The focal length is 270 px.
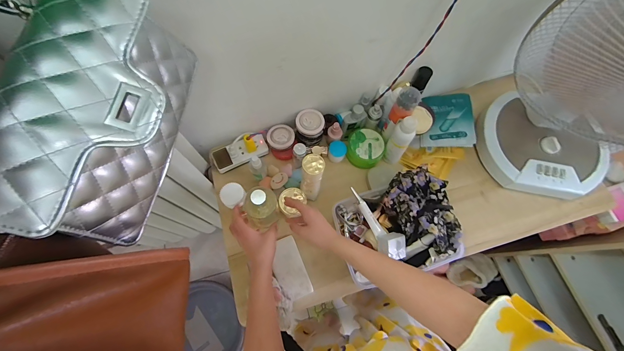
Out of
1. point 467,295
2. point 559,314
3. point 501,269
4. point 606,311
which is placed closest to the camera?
point 467,295

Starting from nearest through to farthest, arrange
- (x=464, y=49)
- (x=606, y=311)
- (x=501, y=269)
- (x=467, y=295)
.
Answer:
(x=467, y=295) < (x=464, y=49) < (x=606, y=311) < (x=501, y=269)

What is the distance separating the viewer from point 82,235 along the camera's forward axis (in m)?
0.21

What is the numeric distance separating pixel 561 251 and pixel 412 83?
889 mm

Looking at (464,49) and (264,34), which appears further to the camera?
(464,49)

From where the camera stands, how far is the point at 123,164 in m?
0.24

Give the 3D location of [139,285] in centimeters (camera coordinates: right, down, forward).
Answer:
(-13.9, 8.9, 21.7)

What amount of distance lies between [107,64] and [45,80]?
38mm

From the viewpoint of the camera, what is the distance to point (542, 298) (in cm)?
110.2

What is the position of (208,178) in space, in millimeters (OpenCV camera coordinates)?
(-278, 7, 728)

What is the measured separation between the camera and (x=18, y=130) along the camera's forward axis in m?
0.17

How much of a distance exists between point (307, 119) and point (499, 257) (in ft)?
3.92

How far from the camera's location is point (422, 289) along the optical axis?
1.211ft

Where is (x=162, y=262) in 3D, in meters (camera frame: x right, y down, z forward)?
(-0.131, 0.076, 0.237)

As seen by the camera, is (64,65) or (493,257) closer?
(64,65)

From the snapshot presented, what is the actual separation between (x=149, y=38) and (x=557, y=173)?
883 millimetres

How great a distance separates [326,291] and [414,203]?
28.2cm

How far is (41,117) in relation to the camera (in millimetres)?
177

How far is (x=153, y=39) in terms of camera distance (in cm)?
25.1

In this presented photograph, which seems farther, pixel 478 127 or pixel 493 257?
pixel 493 257

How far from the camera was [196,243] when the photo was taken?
4.669 feet

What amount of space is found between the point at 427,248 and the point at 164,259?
0.52 meters

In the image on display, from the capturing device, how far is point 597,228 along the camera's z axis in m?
0.84
